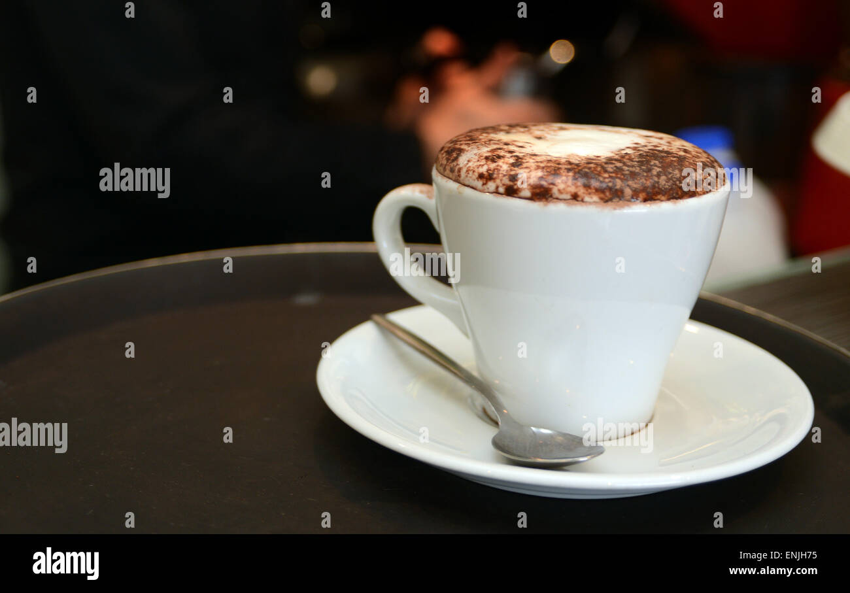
- the milk foam located at x=577, y=164 camera range (cm): 36.0
- the metal spoon depth (cm): 38.6
- greater camera distance (the white ceramic cup, the cup handle located at x=398, y=253): cup handle
- the white saucer z-depth (cm): 40.9
- the point at x=807, y=367 z-depth (cm): 44.8
